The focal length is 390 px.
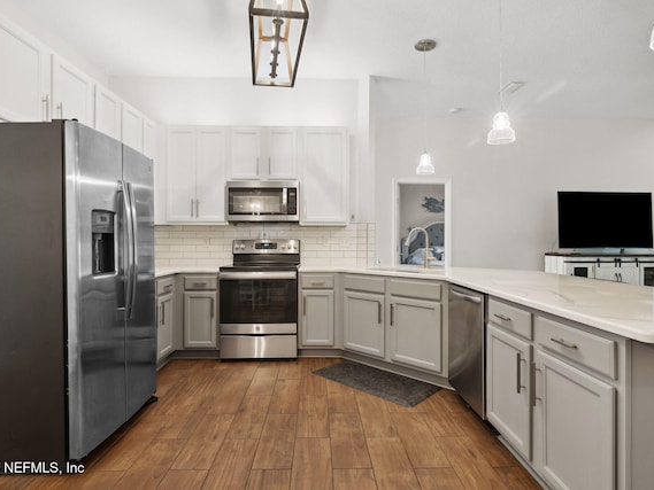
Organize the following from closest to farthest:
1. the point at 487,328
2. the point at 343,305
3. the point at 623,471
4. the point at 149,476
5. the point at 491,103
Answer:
the point at 623,471 < the point at 149,476 < the point at 487,328 < the point at 343,305 < the point at 491,103

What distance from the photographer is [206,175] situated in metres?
4.07

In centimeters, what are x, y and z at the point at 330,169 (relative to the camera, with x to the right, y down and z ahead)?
(3, -79, 411)

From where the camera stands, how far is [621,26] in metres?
3.27

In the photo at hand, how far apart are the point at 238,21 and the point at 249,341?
2801 millimetres

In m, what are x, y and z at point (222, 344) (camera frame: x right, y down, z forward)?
(-1.00, 0.95, 3.74)

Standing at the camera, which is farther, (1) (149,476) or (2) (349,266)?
(2) (349,266)

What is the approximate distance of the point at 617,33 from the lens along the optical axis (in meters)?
3.38

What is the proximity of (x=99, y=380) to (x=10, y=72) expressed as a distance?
1851 millimetres

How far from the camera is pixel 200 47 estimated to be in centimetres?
364

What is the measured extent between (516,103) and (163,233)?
15.2 ft

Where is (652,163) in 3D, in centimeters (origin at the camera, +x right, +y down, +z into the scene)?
(479, -120, 581)

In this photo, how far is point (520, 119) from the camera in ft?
18.7

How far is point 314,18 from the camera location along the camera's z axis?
3110mm

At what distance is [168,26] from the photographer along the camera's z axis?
3.28m

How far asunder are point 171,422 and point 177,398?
0.40 m

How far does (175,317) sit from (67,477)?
6.25ft

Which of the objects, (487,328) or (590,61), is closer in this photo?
(487,328)

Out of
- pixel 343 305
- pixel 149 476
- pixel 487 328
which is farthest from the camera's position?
pixel 343 305

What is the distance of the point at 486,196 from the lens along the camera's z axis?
5.71 meters

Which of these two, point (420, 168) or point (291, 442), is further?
point (420, 168)

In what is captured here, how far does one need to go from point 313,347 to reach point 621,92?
470 cm

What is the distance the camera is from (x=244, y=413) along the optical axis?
8.58 ft
